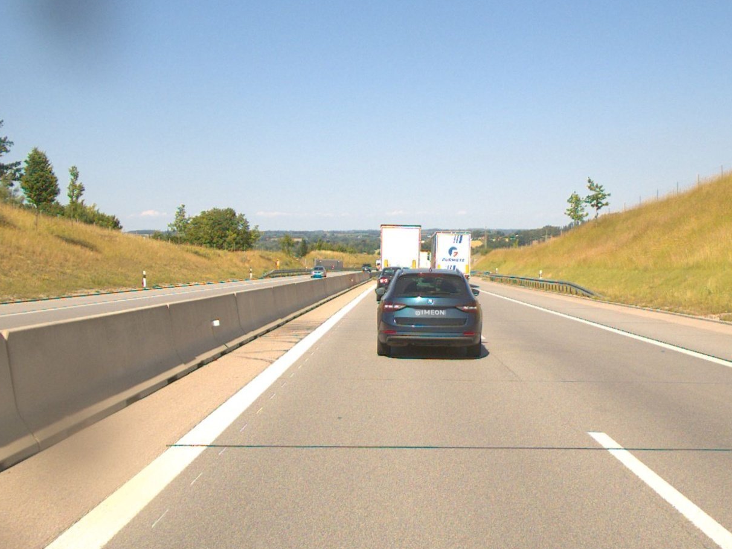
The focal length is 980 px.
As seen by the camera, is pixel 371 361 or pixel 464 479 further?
pixel 371 361

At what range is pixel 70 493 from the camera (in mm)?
6643

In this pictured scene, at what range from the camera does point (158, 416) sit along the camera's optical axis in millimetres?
10180

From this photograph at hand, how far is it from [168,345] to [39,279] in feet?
143

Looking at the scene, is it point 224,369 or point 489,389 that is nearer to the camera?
point 489,389

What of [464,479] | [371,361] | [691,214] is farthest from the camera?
[691,214]

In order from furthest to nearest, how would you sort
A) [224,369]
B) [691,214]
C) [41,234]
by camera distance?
[41,234]
[691,214]
[224,369]

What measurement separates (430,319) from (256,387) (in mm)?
3411

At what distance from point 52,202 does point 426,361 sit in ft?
193

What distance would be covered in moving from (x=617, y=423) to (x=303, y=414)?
3.17 metres

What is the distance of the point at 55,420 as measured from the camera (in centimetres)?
899

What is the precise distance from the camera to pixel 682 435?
8.77m

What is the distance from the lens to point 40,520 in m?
5.98

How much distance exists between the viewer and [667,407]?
1056cm

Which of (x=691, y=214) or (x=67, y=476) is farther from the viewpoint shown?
(x=691, y=214)

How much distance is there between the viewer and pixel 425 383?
1263cm

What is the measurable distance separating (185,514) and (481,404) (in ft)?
17.3

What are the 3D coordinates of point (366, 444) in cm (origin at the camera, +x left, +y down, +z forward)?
(-1, 139, 839)

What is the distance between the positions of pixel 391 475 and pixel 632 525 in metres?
1.96

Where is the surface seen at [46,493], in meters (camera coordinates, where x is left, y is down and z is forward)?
(2.16, 1.41, 6.76)

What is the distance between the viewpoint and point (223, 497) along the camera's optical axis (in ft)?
21.3

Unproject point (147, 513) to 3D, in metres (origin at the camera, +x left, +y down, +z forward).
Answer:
(1.32, 1.38, 6.04)

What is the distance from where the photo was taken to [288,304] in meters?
29.4
